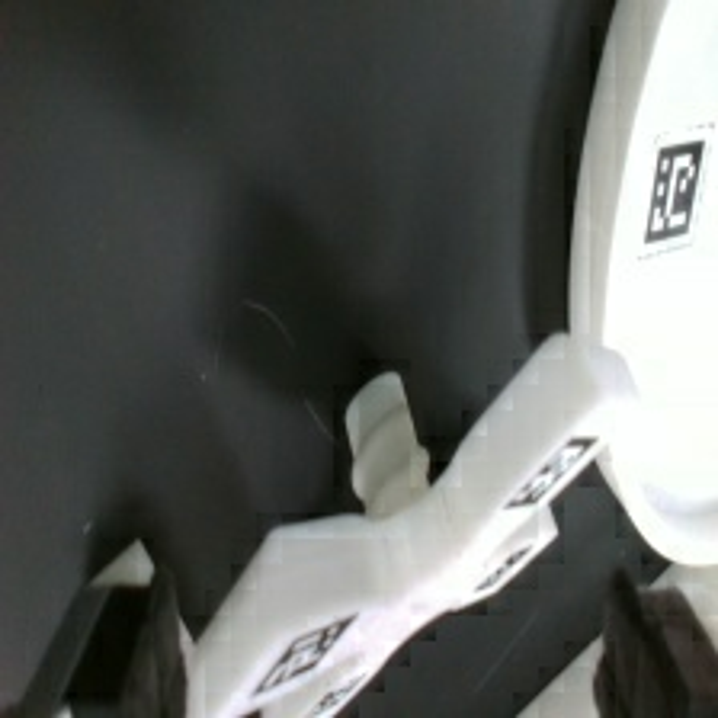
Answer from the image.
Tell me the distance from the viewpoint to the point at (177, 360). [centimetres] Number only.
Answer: 14.6
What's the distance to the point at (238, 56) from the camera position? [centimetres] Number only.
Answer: 12.6
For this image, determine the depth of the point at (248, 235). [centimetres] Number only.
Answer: 14.1
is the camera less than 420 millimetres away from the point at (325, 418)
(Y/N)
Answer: Y
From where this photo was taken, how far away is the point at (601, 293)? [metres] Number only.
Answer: 0.168
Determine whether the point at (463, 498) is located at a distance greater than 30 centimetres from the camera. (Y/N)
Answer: N
